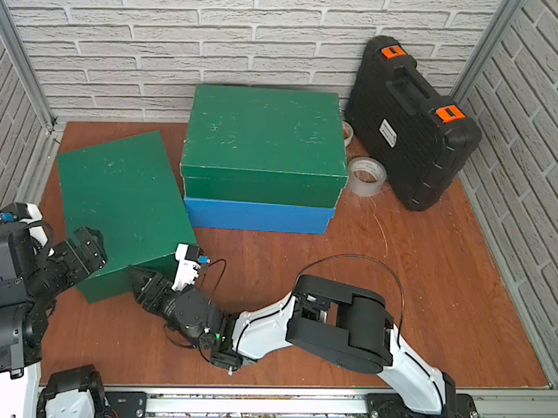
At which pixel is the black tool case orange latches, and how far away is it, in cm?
(387, 82), 99.3 cm
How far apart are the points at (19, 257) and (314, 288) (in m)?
0.377
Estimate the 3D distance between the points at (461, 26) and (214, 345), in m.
0.951
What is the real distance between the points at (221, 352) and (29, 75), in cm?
86.8
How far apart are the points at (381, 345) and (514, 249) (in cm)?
64.6
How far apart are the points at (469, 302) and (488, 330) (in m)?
0.062
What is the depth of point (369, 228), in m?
1.016
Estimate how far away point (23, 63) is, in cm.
108.4
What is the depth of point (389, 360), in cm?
53.3
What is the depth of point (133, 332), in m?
0.858
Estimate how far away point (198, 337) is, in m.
0.691
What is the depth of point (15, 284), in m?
0.472
